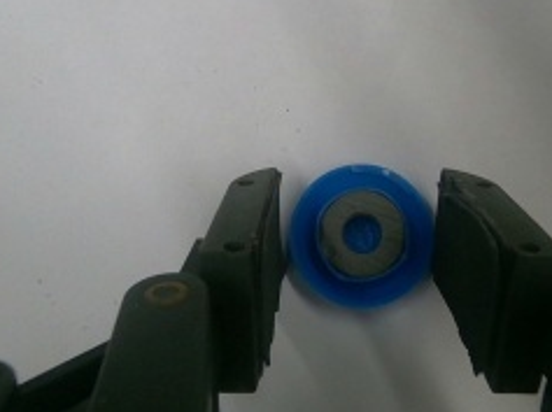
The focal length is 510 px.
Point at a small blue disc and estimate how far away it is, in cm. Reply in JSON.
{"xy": [362, 217], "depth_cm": 9.3}
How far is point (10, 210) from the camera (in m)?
0.111
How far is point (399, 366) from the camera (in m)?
0.108
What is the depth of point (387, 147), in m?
0.113
